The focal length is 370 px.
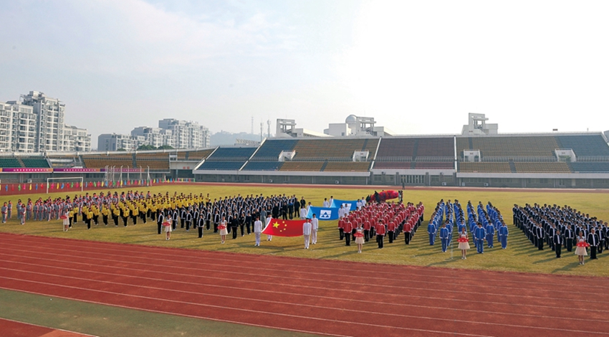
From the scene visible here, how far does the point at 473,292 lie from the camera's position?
10219mm

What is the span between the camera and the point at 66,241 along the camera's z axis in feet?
55.9

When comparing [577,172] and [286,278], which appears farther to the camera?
[577,172]

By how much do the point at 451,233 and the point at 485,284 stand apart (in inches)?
209

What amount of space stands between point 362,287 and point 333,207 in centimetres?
1442

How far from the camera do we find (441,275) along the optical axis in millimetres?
11875

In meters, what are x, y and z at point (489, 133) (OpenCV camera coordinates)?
(38.62, -7.40, 76.19)

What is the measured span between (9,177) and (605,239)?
76863mm

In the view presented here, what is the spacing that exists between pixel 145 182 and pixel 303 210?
46.8 metres

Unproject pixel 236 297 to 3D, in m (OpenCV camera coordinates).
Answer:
(-1.83, 3.50, 9.89)

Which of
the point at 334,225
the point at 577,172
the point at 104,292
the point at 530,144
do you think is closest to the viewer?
the point at 104,292

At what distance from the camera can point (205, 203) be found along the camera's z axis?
25.3 metres

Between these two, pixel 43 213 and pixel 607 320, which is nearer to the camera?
pixel 607 320

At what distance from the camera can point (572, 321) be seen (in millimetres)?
8352

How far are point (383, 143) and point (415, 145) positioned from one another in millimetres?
6381

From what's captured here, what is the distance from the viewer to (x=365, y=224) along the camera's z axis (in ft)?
56.6

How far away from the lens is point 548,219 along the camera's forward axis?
1764cm

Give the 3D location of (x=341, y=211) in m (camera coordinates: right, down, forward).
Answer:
(2.19, 2.52, 21.64)

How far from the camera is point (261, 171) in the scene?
2773 inches

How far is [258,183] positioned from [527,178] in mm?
43619

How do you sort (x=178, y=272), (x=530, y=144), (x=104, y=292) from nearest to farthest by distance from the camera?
(x=104, y=292)
(x=178, y=272)
(x=530, y=144)

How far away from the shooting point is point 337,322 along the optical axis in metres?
8.32

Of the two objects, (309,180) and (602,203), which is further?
(309,180)
